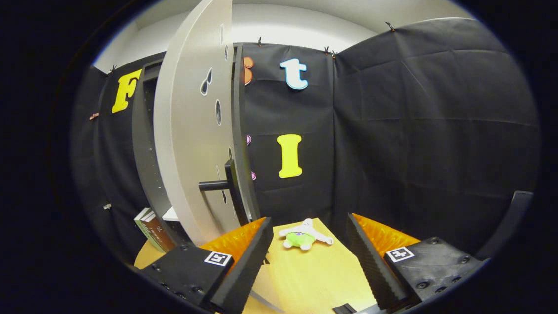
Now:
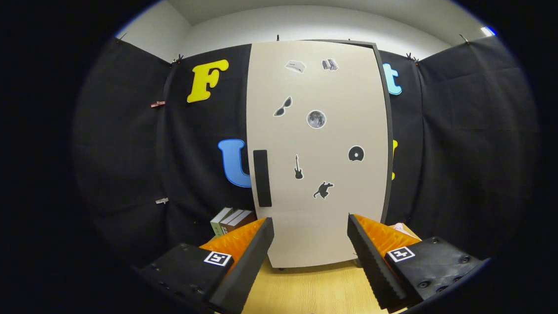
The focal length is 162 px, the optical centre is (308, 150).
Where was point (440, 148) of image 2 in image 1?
[350, 143]
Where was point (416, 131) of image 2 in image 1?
[324, 128]
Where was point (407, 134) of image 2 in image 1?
[314, 128]
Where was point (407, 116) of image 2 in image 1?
[314, 110]
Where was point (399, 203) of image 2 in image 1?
[313, 197]
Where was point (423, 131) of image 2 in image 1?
[332, 128]
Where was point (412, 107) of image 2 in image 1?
[321, 101]
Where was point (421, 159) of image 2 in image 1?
[332, 154]
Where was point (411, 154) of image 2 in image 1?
[320, 148]
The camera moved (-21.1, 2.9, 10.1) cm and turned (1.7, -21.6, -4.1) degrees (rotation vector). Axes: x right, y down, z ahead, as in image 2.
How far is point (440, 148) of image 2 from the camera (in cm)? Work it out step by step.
Same point in image 1: (350, 143)
Lens distortion: too large to triangulate
Depth ≈ 83.8 cm
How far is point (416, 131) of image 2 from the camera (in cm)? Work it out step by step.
Same point in image 1: (324, 128)
Lens distortion: too large to triangulate
Depth ≈ 98.4 cm
